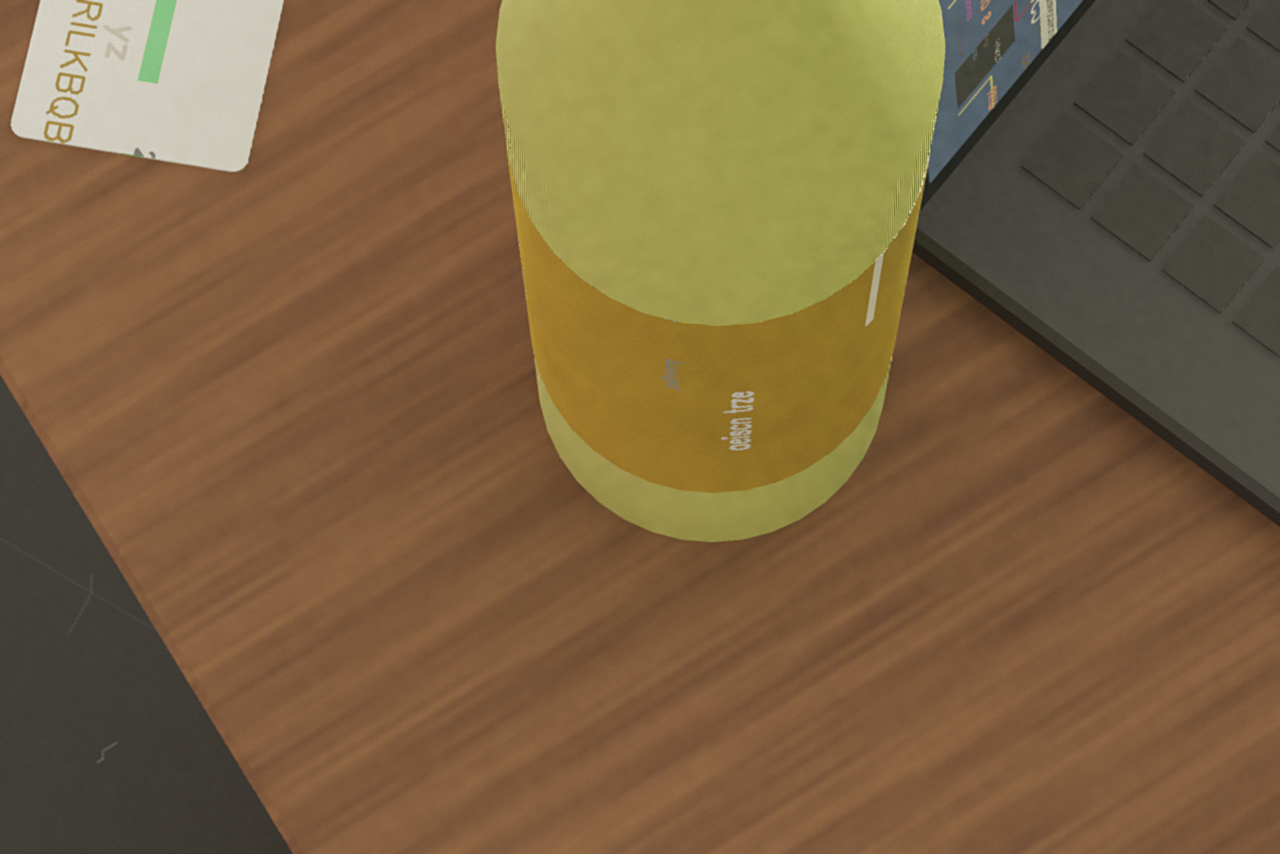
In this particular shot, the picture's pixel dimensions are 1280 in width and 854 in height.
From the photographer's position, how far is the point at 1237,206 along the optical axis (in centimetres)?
78.4

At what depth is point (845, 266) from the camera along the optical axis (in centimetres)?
62.6

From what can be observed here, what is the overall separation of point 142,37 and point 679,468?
0.177 metres

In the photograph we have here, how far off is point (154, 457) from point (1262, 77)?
256mm

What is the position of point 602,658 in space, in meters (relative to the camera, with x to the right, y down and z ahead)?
(-0.008, 0.049, 0.772)

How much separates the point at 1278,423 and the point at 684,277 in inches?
8.15

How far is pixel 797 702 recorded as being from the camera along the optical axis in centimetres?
76.8

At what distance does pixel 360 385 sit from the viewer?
79.0 centimetres

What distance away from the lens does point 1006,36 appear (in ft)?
2.502

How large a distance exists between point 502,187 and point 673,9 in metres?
0.246

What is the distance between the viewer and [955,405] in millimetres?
787

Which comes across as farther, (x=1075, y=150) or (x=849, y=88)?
(x=1075, y=150)

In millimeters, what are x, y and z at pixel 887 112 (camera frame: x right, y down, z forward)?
(41, -52, 593)

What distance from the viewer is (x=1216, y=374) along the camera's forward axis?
0.775m

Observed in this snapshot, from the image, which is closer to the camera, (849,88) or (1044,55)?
(849,88)

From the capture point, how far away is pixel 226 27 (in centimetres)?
81.3

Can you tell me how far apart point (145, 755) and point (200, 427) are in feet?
2.857

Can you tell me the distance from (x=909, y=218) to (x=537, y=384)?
0.164 metres

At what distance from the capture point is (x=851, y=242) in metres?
0.615

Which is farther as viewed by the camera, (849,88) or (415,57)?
(415,57)

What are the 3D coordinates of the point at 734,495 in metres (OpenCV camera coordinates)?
(0.019, 0.014, 0.744)
